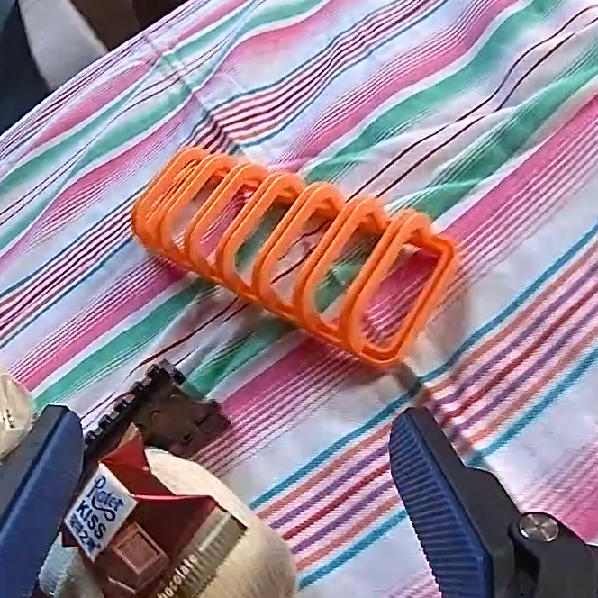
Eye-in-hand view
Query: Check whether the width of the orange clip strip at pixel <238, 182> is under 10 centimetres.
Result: Yes.
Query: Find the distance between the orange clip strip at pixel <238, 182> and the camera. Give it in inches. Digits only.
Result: 8.6
